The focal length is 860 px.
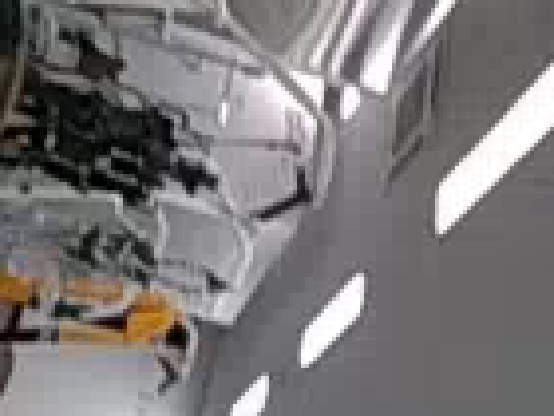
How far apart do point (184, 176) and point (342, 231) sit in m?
3.384

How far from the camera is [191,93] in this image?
5.604m

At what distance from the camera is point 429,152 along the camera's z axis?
5.016m

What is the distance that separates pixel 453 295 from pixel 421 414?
1.937ft

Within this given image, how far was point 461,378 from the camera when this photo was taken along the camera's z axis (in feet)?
12.365

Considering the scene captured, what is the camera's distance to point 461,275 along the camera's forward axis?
161.93 inches

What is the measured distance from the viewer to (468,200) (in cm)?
423.3

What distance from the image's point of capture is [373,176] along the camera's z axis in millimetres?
6007

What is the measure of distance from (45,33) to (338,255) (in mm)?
3387

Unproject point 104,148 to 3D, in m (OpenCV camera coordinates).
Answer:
(-0.608, -0.207, 3.026)

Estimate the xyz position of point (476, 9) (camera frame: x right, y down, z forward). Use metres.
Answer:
(1.147, -1.136, 4.989)

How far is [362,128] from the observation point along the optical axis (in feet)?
21.917

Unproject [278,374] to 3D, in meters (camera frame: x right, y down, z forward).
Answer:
(0.014, 1.364, 6.959)

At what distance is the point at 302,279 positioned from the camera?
7044 millimetres

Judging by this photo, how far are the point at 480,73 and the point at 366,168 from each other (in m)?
1.715

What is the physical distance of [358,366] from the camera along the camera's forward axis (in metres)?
5.168
